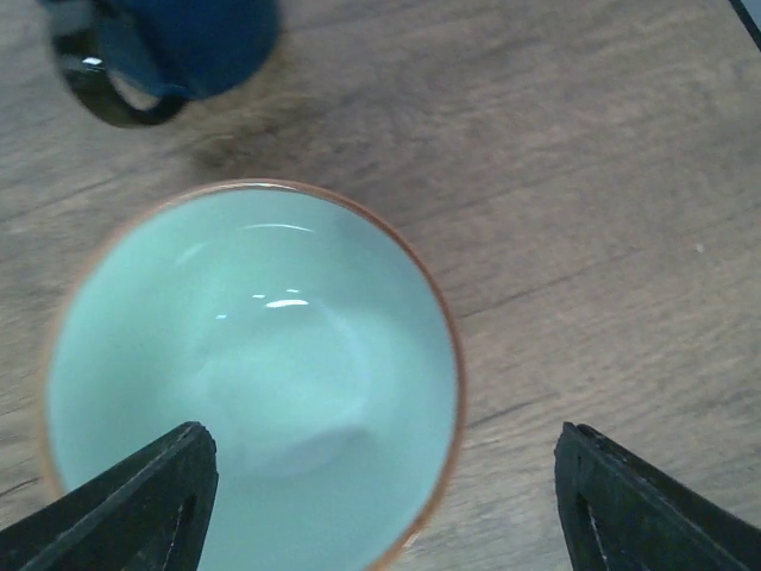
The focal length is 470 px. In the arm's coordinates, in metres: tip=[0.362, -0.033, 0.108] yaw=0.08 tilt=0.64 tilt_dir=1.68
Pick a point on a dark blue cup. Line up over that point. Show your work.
Dark blue cup: at (181, 50)
Going straight down, the gripper lands at: (388, 425)
Error right in the image: about -0.077 m
Error up in the image: about 0.133 m
Image right, in the arm's axes = (cos(yaw), sin(yaw)) = (cos(0.08), sin(0.08)) = (0.997, 0.080)
Image up, in the arm's axes = (-sin(yaw), cos(yaw)) = (-0.080, 0.997)
Move = error right * image right + error up * image up = -0.077 * (0.997, 0.080) + 0.133 * (-0.080, 0.997) = (-0.087, 0.126) m
New position = tip + move = (0.362, -0.033) + (-0.087, 0.126) = (0.275, 0.093) m
Distance to move = sqrt((-0.087)^2 + 0.126^2) = 0.153 m
Lined up before moving (within 0.02 m)? 0.153 >= 0.02, so no
